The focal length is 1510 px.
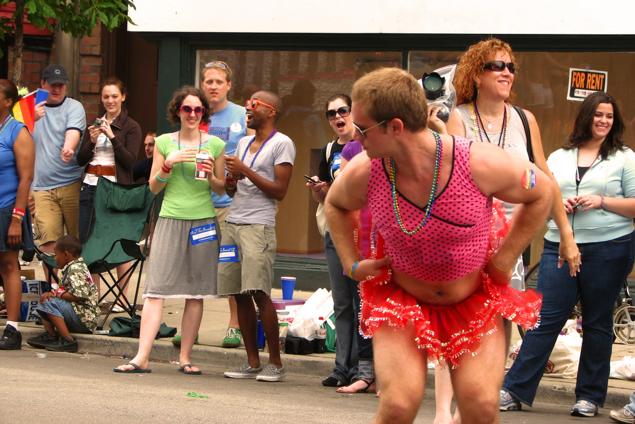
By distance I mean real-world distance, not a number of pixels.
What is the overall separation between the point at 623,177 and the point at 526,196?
4187mm

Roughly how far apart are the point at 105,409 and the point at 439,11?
9601mm

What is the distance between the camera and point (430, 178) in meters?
6.05

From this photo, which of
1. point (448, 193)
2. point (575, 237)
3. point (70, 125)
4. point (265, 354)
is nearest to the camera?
point (448, 193)

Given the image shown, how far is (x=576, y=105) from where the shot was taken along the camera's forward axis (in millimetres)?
18641

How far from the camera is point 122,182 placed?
52.5 feet

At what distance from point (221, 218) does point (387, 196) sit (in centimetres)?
785

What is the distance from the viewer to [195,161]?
456 inches

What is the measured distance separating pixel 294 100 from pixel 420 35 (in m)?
2.66

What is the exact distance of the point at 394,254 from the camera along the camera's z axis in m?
6.45

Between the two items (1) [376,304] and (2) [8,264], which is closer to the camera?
(1) [376,304]

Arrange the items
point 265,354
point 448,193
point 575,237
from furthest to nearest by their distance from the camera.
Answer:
point 265,354
point 575,237
point 448,193

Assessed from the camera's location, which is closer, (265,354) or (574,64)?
(265,354)

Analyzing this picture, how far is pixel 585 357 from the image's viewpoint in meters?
9.98

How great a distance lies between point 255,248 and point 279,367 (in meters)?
0.98

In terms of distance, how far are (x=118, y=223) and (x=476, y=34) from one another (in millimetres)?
5164

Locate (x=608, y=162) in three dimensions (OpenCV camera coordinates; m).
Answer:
(1.98, -0.33, 10.23)

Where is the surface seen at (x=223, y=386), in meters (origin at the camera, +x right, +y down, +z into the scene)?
(-0.70, 1.28, 11.09)

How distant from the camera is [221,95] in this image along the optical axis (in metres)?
14.3

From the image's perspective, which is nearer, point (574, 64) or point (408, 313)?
point (408, 313)

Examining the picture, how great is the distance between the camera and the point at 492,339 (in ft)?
20.8

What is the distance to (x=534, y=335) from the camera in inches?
399

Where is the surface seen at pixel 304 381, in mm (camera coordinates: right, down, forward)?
(-105, 1346, 11945)
